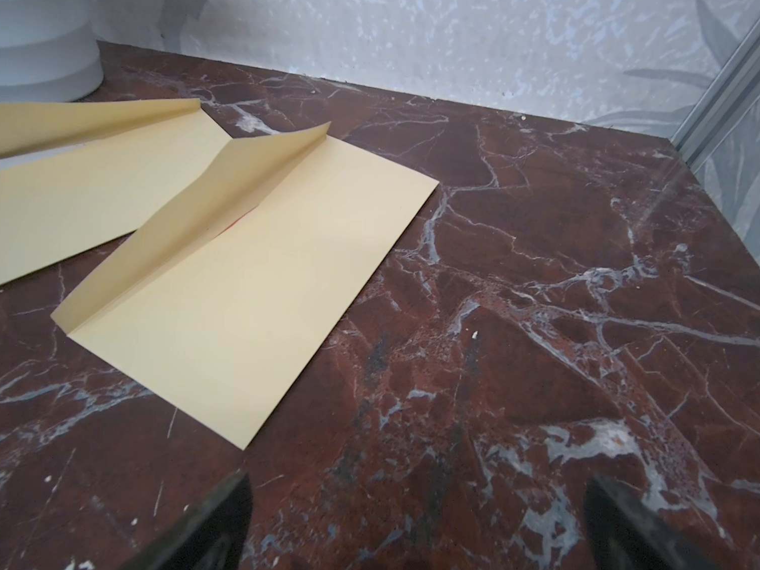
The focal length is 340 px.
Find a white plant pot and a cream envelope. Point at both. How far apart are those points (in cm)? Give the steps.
White plant pot: at (20, 40), depth ≈ 23.1 cm
Cream envelope: at (210, 308), depth ≈ 18.8 cm
Difference in the image plane ≈ 23.2 cm
Depth difference = 23.1 − 18.8 = 4.3 cm
Straight-line distance = √(difference in the image plane² + depth difference²) = √(23.2² + 4.3²) = 23.6 cm
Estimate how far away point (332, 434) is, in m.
0.161
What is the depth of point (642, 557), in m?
0.072
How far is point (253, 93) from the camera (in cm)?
32.3
